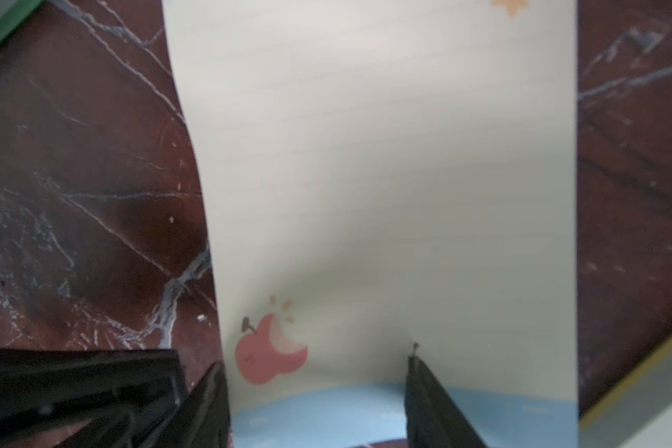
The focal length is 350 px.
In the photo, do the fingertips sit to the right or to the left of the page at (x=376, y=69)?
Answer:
left
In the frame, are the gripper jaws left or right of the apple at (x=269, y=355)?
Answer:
right
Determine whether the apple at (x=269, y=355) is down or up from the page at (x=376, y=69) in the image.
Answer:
down
